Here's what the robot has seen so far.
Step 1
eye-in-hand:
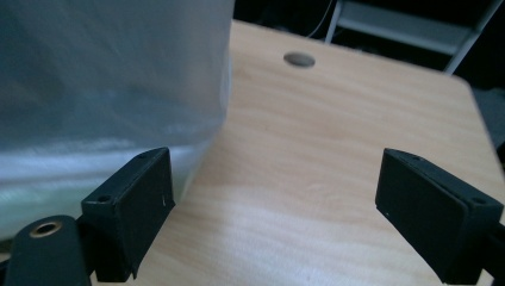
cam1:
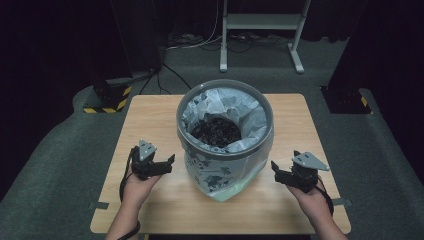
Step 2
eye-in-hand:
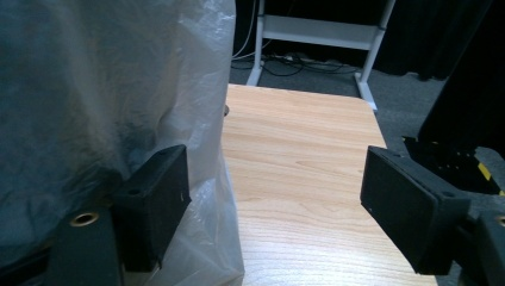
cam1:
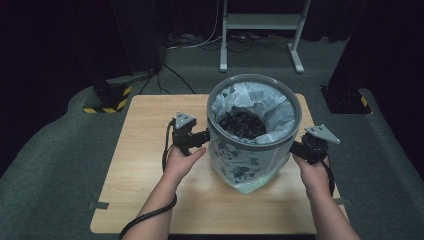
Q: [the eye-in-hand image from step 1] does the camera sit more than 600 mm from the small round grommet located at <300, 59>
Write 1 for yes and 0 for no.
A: 0
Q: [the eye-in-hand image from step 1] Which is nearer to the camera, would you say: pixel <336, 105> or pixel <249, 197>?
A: pixel <249, 197>
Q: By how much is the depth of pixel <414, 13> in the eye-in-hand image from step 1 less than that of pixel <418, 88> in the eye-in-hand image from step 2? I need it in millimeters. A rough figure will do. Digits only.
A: 233
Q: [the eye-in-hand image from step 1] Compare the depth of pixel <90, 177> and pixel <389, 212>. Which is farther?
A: pixel <90, 177>
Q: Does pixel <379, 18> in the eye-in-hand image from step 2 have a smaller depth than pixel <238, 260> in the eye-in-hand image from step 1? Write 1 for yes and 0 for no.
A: 0
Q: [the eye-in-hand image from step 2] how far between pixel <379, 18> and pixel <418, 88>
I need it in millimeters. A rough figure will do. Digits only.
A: 565
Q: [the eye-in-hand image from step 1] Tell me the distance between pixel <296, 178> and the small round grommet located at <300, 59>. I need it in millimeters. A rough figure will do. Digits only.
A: 237
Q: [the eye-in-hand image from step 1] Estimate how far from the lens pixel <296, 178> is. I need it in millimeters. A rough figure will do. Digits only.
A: 231
